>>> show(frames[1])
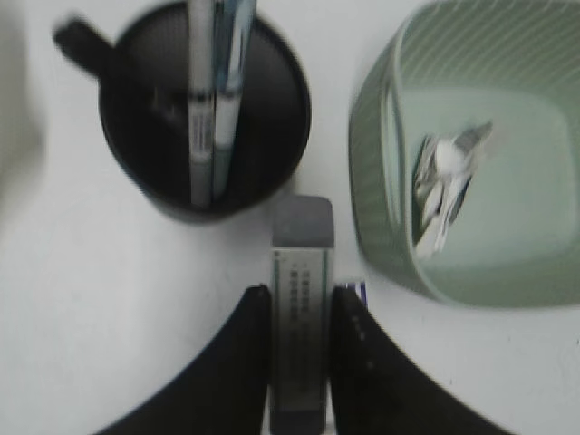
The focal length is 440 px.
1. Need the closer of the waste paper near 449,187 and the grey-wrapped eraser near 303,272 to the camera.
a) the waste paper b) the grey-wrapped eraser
b
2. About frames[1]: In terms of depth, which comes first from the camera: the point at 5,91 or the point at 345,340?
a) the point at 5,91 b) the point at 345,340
b
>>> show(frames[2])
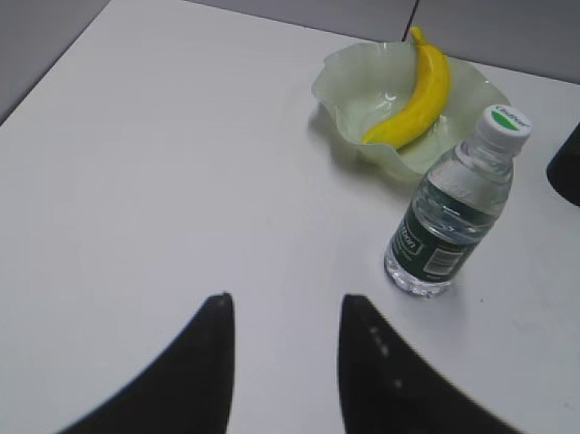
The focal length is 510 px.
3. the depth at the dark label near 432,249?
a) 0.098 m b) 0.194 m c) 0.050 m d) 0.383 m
d
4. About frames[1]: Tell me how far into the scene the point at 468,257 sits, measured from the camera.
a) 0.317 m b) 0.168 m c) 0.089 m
a
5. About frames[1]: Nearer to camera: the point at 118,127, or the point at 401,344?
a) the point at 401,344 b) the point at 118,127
b
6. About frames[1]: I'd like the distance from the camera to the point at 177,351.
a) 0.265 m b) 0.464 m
a
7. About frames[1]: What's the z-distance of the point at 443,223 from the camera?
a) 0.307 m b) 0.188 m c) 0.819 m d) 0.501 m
a
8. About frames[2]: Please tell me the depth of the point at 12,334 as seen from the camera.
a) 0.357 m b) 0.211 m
a
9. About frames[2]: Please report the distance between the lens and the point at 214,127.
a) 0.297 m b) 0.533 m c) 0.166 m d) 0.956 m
b
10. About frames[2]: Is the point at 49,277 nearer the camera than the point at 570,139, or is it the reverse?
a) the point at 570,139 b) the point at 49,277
b
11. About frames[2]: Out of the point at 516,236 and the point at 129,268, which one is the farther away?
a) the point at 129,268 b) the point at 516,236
b
